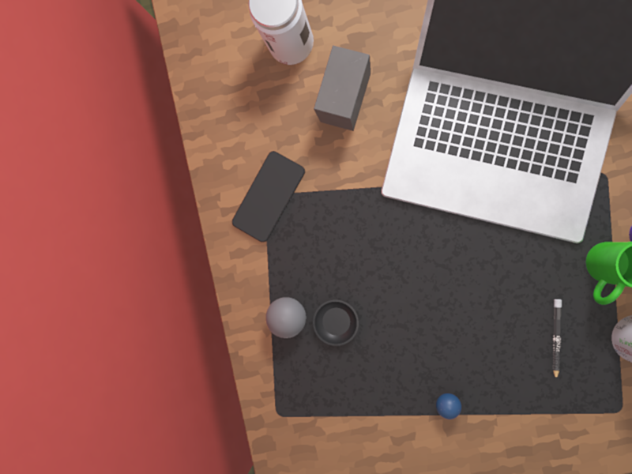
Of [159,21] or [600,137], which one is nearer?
[600,137]

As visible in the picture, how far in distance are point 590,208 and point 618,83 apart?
0.189 m

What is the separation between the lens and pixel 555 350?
81.1cm

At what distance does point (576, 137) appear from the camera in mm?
810

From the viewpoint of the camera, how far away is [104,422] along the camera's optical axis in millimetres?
698

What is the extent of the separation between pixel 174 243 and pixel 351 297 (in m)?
0.425

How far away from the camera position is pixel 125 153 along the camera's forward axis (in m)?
0.945

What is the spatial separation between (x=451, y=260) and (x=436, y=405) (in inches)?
9.29

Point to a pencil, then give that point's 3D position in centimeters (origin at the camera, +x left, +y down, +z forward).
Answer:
(557, 336), at (-38.4, 15.9, 81.1)

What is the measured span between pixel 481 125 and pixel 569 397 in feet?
1.510

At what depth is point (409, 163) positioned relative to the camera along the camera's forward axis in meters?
0.843

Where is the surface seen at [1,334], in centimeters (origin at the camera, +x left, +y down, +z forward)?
(34.2, 10.6, 55.5)

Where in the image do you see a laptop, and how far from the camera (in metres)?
(513, 110), 0.822 metres

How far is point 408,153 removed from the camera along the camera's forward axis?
843 millimetres

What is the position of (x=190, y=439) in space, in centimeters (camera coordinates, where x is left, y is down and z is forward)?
(23.1, 37.3, 94.0)

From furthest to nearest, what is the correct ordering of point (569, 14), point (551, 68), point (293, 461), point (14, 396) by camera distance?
1. point (293, 461)
2. point (551, 68)
3. point (569, 14)
4. point (14, 396)

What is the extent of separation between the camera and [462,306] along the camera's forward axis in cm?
84.0

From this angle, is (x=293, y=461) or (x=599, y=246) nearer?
(x=599, y=246)

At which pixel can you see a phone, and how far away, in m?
(268, 196), 0.877 m

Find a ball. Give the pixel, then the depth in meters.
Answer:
(448, 406), 0.804 meters

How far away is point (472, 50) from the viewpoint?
0.776m
